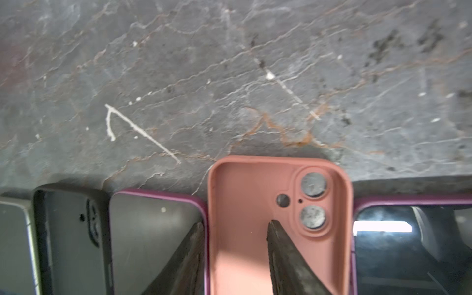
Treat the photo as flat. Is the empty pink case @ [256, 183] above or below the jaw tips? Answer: above
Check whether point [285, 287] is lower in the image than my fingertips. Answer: yes
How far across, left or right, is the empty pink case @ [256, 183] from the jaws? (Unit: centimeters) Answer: right by 1.2 centimeters
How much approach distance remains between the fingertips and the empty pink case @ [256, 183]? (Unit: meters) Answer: 0.014 meters
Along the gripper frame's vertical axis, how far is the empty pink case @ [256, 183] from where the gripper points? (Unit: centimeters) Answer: up by 2.3 centimeters
